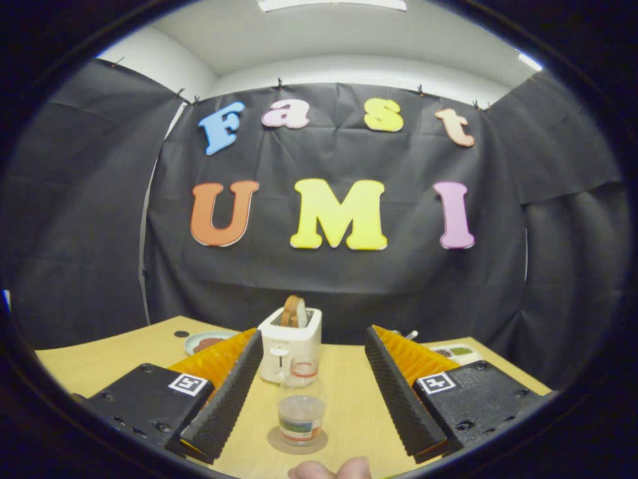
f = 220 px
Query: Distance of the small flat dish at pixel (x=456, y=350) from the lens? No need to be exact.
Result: 46 centimeters or so.
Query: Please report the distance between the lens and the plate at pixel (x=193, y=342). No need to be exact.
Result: About 48 centimeters.
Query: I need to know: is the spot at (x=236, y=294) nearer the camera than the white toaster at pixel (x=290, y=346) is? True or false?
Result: False.
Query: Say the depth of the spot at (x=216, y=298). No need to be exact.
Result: 75 centimeters from the camera.
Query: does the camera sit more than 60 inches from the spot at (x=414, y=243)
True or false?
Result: False.
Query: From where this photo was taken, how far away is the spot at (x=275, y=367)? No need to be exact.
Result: Somewhere near 36 centimeters.
